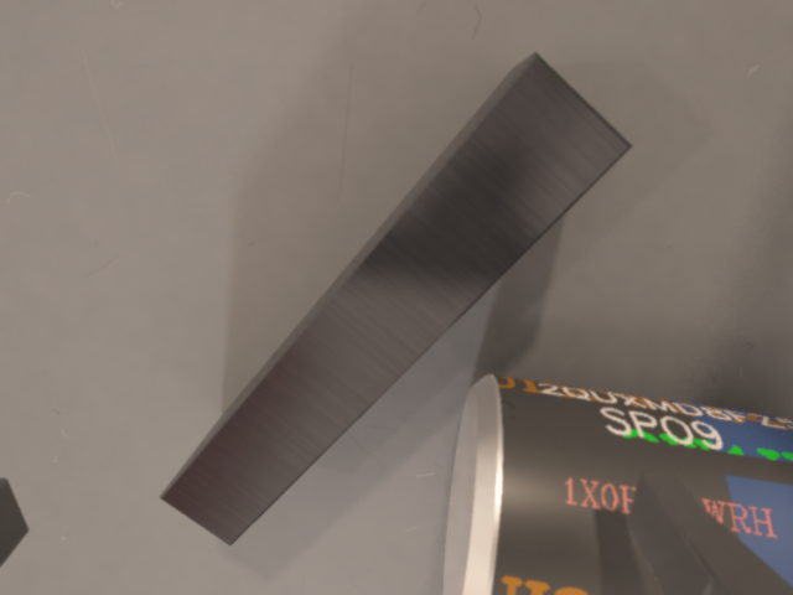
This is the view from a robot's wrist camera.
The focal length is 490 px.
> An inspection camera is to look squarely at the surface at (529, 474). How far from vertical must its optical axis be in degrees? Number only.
57
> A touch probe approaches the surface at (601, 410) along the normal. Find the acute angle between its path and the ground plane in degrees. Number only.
1
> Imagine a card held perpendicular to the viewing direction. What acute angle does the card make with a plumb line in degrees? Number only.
68
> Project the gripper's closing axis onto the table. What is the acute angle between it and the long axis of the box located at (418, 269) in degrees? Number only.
51
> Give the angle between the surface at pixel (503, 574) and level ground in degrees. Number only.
23
